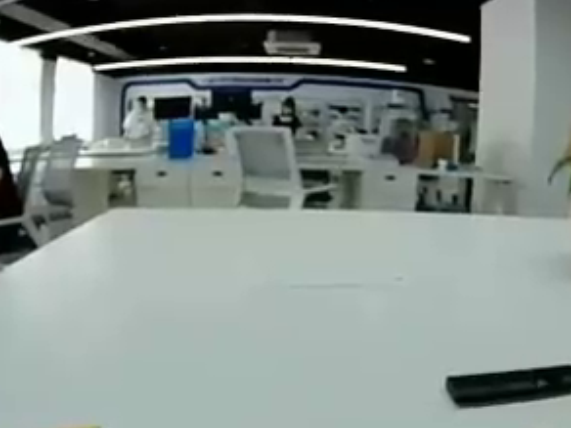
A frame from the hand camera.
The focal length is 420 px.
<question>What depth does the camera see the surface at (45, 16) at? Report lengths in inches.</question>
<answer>158.3 in</answer>
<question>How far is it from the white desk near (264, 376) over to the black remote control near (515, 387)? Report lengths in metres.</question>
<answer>0.238 m</answer>
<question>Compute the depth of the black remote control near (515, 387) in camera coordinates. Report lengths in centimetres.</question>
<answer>31.0 cm</answer>
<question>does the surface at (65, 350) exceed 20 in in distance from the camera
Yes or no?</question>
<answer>no</answer>
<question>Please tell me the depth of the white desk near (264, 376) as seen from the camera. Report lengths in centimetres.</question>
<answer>37.4 cm</answer>
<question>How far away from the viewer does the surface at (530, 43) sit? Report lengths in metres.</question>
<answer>2.598 m</answer>
